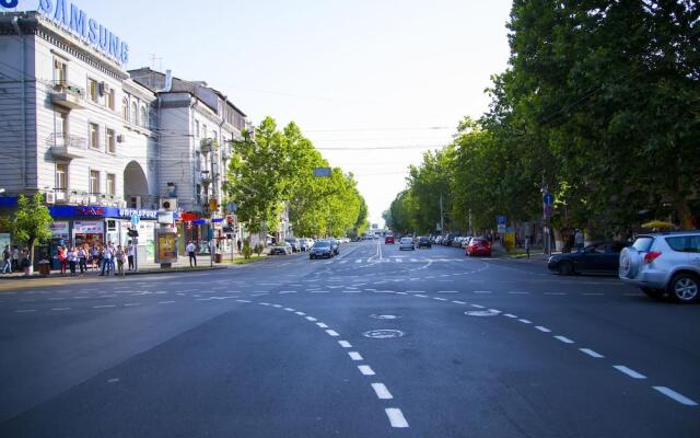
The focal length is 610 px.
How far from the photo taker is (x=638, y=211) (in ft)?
90.6

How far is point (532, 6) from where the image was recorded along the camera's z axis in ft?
74.2

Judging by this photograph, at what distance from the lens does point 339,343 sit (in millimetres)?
9742

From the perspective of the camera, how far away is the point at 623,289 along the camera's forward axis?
1878cm

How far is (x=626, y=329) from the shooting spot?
10.8 meters

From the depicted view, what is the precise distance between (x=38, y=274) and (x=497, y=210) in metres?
33.8

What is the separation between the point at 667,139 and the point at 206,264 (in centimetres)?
3229

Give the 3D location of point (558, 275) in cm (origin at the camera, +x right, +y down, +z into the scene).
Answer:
(918, 248, 2684)

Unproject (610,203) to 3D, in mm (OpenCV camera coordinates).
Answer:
(12119, -737, 28297)

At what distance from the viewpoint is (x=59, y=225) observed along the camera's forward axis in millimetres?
37812

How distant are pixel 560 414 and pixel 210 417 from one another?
332 centimetres

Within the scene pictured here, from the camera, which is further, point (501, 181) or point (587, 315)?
point (501, 181)

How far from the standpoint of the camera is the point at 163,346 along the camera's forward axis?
388 inches

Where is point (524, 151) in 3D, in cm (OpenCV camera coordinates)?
(1080, -417, 3772)

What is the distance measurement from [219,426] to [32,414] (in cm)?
206

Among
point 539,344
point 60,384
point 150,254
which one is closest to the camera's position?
point 60,384

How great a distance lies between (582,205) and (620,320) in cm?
2704

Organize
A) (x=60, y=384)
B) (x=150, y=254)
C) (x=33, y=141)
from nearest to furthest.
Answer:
1. (x=60, y=384)
2. (x=33, y=141)
3. (x=150, y=254)

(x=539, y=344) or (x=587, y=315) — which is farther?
(x=587, y=315)

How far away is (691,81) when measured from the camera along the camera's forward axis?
797 inches

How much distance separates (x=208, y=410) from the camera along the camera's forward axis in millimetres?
6062

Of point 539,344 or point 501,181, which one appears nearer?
point 539,344

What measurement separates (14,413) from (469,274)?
22.7 metres
